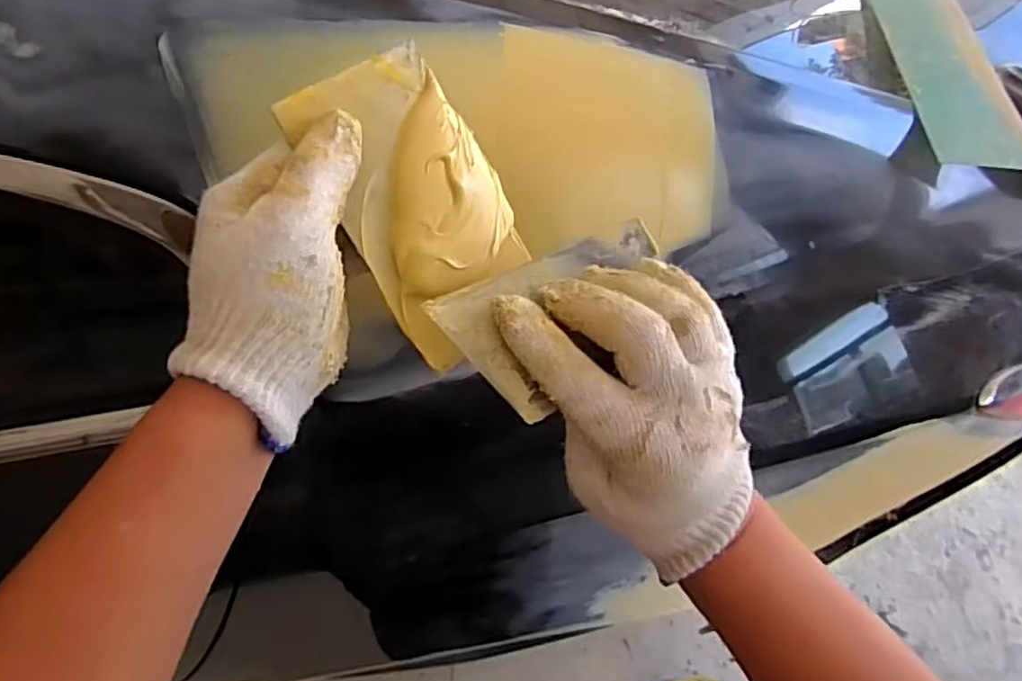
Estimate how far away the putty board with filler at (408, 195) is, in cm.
35.0
